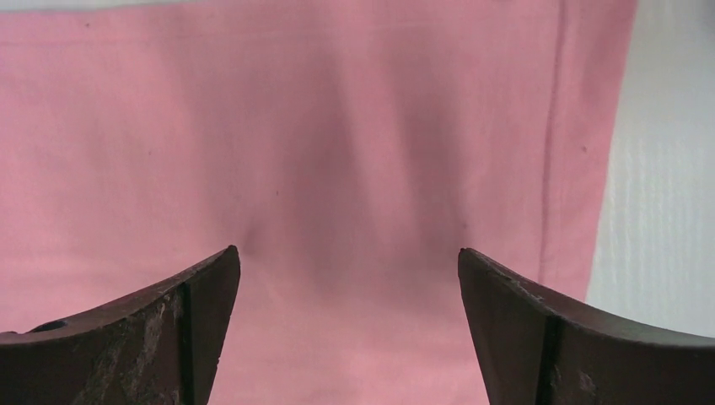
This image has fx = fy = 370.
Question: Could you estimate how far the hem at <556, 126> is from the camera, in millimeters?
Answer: Around 140 millimeters.

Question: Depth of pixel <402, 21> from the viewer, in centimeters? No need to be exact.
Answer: Close to 13 centimeters.

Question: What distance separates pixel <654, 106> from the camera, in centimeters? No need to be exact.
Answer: I'd say 14 centimeters.

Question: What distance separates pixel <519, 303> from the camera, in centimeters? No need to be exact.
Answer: I'd estimate 9 centimeters.

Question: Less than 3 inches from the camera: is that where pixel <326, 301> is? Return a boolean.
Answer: false

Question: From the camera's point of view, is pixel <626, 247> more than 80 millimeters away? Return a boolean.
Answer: true

